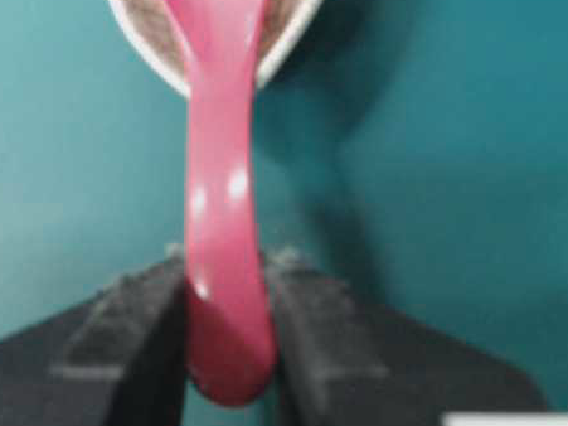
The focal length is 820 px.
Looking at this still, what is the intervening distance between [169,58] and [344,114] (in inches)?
1.77

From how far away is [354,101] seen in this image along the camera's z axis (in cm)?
20.5

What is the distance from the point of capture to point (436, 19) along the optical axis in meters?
0.209

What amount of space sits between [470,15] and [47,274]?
12.4 cm

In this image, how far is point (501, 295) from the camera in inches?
7.18

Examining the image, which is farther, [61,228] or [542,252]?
[61,228]

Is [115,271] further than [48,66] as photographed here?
No

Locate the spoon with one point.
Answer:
(219, 174)

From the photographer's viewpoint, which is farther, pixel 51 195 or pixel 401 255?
pixel 51 195

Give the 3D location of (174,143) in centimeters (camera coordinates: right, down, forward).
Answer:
(-2.8, -1.8, 21.1)

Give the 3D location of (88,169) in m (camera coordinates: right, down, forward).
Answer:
(-0.051, -0.011, 0.213)

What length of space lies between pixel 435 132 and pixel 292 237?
0.042 metres

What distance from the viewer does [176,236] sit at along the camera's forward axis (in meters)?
0.201

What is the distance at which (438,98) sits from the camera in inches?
7.93

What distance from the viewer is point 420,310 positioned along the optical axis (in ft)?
0.605

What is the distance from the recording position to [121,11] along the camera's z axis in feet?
0.646

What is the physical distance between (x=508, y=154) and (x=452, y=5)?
0.140 feet

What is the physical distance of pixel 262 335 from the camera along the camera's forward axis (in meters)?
0.138
